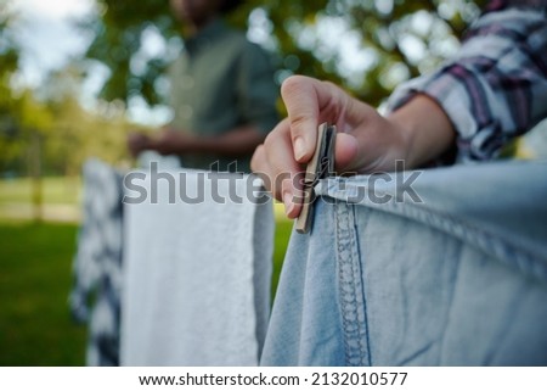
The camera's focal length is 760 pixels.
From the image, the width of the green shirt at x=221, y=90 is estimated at 0.4 metres.
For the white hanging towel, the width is 0.3 metres.
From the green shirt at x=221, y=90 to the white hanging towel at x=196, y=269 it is 1.0 metres.
